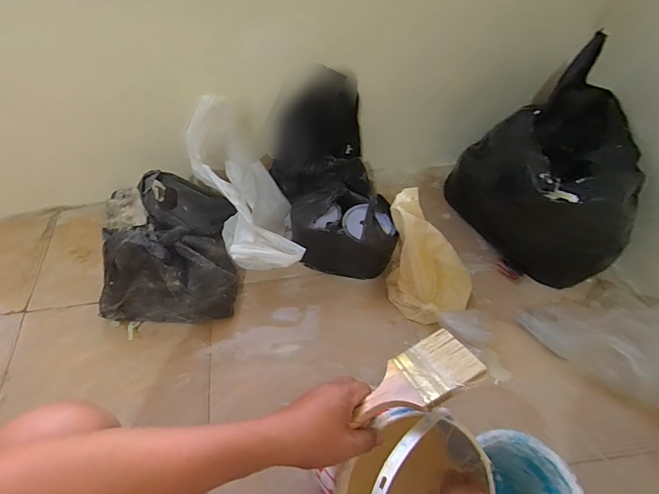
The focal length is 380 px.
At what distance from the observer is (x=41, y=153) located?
2.781 ft

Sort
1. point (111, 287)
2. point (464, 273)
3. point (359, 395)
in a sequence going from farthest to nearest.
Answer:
point (464, 273)
point (111, 287)
point (359, 395)

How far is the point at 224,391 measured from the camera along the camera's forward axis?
0.676 metres

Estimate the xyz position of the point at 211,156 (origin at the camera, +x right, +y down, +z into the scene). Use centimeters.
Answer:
(-25.0, -19.0, 76.2)

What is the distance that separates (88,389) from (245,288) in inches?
13.96

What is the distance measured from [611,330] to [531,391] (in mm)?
179

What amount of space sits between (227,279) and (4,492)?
0.510 meters

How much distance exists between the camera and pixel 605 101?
815mm

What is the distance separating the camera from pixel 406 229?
66.9 centimetres

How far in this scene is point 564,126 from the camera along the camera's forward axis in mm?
784

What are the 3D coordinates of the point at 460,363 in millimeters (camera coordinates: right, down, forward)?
(131, 119, 401)

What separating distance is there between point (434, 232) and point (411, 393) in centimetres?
36.4

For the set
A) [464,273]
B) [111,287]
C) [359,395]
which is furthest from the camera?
[464,273]

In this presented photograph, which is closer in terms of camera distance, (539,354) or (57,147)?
(539,354)

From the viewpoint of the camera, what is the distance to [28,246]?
2.758 ft

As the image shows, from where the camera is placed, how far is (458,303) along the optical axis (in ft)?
2.533

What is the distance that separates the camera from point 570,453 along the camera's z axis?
24.89 inches

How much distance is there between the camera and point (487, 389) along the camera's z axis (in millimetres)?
700

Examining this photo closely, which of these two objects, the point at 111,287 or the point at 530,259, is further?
the point at 530,259

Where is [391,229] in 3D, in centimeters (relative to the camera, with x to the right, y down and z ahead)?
(11.6, -3.3, 74.4)

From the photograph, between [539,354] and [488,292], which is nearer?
[539,354]

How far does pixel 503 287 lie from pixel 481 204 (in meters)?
0.178

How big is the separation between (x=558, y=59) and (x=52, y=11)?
1050 millimetres
